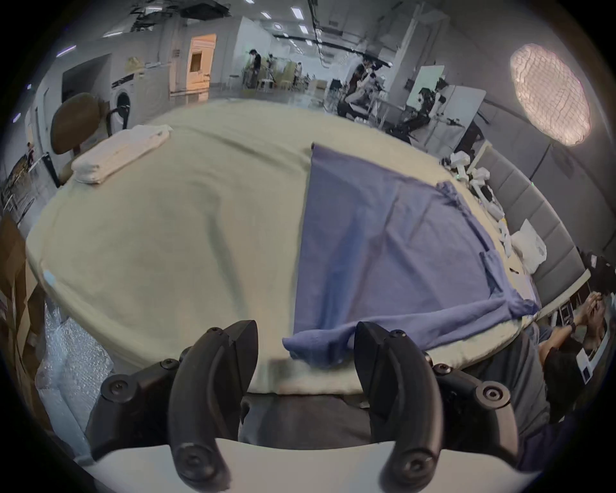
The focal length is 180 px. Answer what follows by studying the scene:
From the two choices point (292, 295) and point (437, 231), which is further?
point (437, 231)

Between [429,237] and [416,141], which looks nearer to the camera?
[429,237]

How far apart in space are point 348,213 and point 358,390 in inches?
8.83

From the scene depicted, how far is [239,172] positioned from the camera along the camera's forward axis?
272 mm

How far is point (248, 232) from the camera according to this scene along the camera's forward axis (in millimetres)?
203

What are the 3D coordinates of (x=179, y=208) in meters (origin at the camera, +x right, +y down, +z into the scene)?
(-0.172, -0.051, 0.199)

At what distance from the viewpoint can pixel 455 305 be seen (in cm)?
20.4

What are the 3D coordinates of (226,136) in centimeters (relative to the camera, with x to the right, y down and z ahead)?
(-19.9, -26.8, 35.8)

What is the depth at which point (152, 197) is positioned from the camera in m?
0.20

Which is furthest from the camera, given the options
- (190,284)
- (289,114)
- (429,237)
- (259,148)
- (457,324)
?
(289,114)

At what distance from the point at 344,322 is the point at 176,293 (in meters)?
0.16

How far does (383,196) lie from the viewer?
0.33 metres

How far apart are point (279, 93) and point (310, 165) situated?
5.98m

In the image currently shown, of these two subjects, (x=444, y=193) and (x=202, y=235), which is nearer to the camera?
(x=202, y=235)

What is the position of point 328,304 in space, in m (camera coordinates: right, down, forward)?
(0.019, 0.055, 0.170)

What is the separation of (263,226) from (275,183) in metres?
0.10

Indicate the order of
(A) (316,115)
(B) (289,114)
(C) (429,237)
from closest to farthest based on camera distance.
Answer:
1. (C) (429,237)
2. (B) (289,114)
3. (A) (316,115)

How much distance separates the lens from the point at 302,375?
126mm

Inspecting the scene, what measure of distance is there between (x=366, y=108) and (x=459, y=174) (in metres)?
3.66

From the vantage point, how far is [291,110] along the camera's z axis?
26.71 inches

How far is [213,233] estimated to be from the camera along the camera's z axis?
0.621 ft

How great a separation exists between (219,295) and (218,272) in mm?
25

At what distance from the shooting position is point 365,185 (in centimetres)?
33.6
